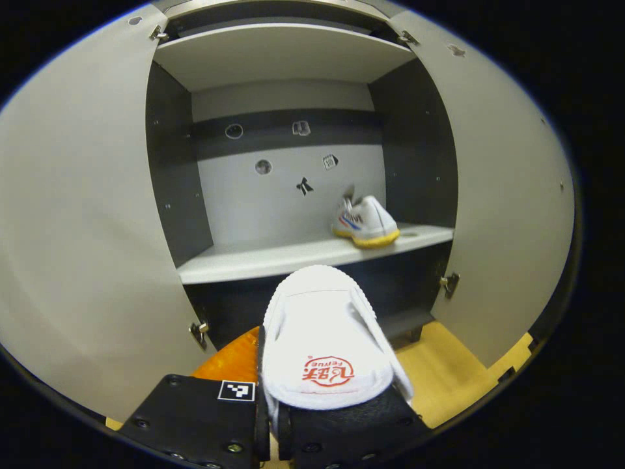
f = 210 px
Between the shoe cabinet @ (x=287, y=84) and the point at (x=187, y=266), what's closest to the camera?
the point at (x=187, y=266)
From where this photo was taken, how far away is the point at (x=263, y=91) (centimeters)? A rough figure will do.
39 cm
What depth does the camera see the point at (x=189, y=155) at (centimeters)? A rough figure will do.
36 cm
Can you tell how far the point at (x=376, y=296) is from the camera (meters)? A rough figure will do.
0.45 m
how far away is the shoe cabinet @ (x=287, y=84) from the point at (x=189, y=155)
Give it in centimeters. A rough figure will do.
32 cm
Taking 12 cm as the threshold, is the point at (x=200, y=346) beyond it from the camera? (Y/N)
Y
